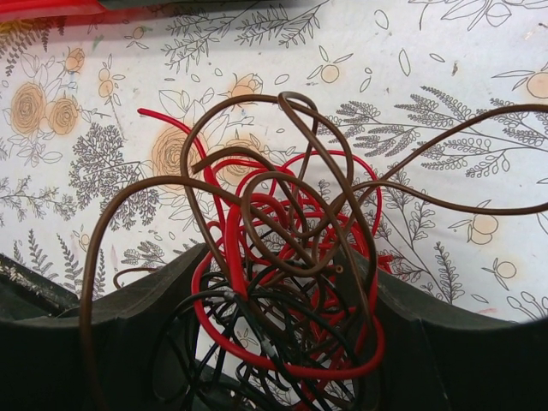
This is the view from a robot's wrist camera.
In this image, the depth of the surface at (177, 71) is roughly 20.1 centimetres.
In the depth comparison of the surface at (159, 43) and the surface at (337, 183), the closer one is the surface at (337, 183).
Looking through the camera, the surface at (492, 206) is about 13.9 centimetres away.
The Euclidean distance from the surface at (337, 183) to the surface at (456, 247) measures 5.9 centimetres.
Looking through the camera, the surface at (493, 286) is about 13.8 centimetres away.
